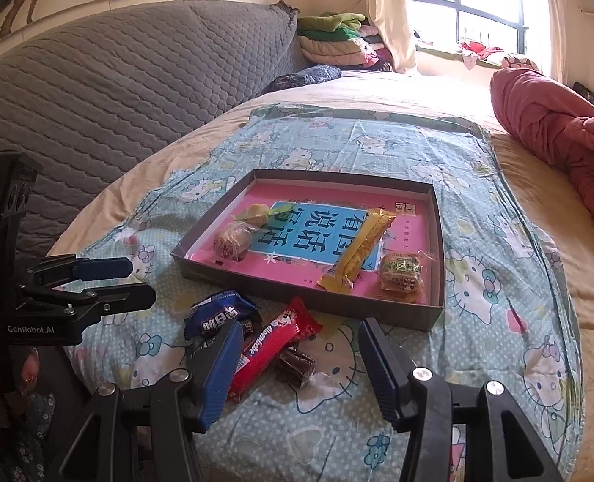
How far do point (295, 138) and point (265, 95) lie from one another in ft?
2.01

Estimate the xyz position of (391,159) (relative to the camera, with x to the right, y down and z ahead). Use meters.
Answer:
(0.187, -0.165, 0.475)

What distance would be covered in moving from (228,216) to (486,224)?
39.4 centimetres

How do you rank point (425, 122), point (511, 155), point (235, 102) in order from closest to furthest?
point (511, 155) → point (425, 122) → point (235, 102)

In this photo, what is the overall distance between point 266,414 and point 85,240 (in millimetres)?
478

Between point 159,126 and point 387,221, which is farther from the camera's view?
point 159,126

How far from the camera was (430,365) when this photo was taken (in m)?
0.18

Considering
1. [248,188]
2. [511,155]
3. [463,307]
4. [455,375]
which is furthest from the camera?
[511,155]

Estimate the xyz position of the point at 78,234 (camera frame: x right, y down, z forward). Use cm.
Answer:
(-46.8, -2.3, 41.3)

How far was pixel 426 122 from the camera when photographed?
0.61 metres

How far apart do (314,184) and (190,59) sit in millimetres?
797

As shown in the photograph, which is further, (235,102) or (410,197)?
(235,102)

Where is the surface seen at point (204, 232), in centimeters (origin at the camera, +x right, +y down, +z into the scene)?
(-13.0, -1.3, 34.8)

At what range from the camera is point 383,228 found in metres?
0.27

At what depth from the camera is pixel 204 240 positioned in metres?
0.34

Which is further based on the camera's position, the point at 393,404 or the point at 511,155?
the point at 511,155

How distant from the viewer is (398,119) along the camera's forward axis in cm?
63.3

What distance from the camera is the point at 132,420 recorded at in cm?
5.7

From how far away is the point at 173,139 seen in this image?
2.473ft

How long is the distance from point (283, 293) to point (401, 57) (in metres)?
2.51

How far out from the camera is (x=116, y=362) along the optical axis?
0.705ft

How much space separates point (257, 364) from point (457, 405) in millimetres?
162

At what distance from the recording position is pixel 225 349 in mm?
92
